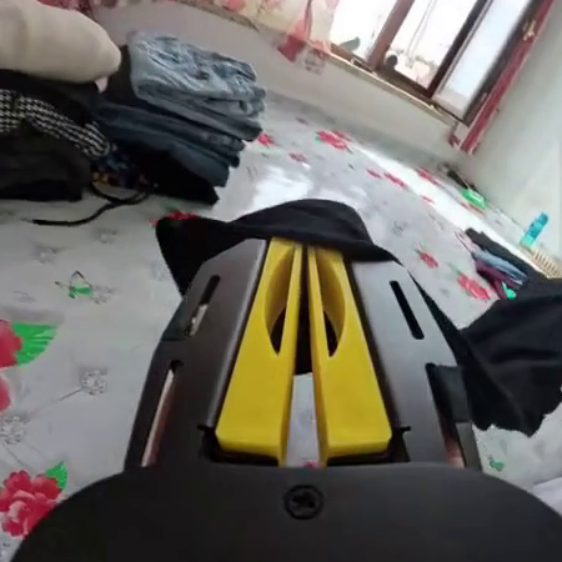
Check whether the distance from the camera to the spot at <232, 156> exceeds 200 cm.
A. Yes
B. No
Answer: B.
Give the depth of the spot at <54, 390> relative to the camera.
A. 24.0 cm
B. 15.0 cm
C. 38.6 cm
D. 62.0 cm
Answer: C.
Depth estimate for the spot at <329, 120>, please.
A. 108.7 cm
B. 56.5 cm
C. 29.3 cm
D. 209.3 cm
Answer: D.
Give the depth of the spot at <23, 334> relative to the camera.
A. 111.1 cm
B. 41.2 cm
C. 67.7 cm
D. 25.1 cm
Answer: B.
